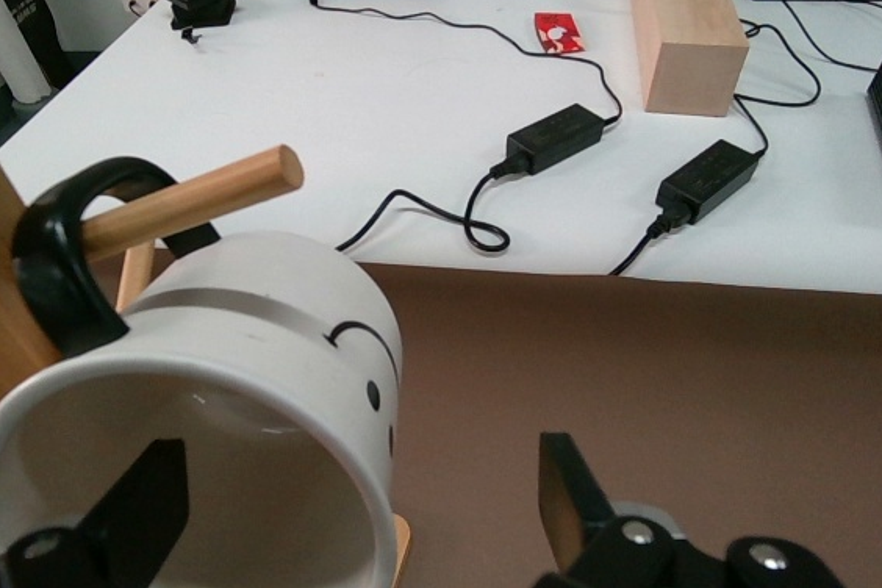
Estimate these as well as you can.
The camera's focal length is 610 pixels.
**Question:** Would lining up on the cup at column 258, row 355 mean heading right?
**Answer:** No

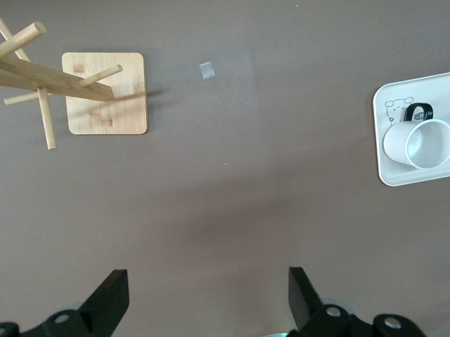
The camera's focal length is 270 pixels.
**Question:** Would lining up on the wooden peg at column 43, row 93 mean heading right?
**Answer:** No

